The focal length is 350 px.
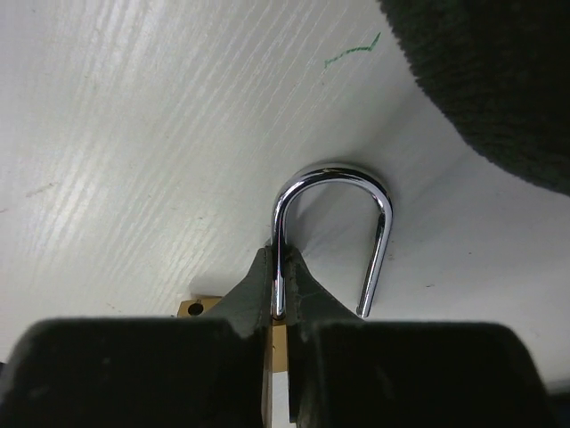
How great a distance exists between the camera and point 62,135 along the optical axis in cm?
12.6

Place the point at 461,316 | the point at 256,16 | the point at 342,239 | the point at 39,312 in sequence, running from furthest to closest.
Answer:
the point at 39,312
the point at 461,316
the point at 342,239
the point at 256,16

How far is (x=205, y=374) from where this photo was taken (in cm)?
3.1

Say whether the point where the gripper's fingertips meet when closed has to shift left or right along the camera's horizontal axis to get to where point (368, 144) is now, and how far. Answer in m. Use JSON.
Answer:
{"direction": "right", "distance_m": 0.029}

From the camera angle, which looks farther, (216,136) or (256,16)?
(216,136)

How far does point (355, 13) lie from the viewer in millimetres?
92

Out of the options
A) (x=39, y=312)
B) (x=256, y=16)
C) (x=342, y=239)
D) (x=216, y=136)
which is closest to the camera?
(x=256, y=16)

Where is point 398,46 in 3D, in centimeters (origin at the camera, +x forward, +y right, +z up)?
(9.5, 3.1, 4.6)

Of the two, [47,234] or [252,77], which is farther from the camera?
[47,234]

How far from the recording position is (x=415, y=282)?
0.502 feet

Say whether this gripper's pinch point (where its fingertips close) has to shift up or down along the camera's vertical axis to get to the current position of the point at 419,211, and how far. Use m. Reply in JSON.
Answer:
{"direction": "up", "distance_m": 0.018}

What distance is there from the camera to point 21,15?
0.102m

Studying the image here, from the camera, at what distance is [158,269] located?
16.7cm

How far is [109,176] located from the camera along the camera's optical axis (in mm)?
135

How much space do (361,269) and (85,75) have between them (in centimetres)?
12.6

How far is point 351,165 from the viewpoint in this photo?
0.120 m

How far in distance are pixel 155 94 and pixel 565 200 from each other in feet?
0.471

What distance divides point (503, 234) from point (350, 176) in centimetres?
6.5

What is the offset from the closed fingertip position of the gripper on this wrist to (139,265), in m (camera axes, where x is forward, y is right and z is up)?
(0.017, -0.068, -0.007)

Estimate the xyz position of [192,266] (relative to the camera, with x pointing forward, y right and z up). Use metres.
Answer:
(0.162, -0.043, -0.024)

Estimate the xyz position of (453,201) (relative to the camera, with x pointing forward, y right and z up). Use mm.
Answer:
(125, 61, 5)

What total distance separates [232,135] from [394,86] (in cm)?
5.4

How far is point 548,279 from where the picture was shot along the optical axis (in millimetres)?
143

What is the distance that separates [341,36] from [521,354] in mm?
89

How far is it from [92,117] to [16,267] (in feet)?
0.365

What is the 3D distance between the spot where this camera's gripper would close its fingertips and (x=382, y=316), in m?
0.063
